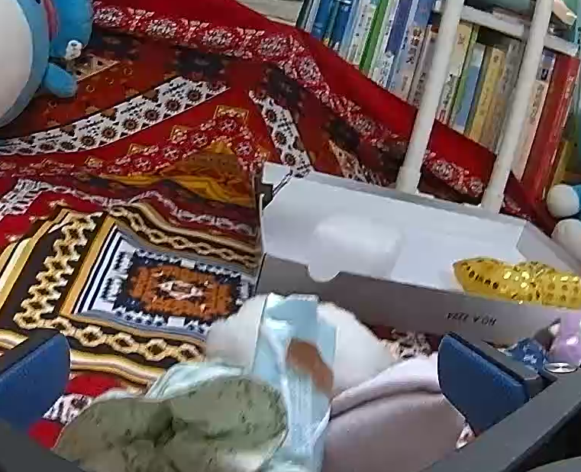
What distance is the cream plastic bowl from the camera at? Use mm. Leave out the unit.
not in the image
Estimate the real-world distance between the point at (387, 443) and the point at (56, 54). Use mm. Leave out the unit.
452
Where in the image do you see the pale blue wrapper, and how far from the camera (in mm)?
(300, 349), 230 mm
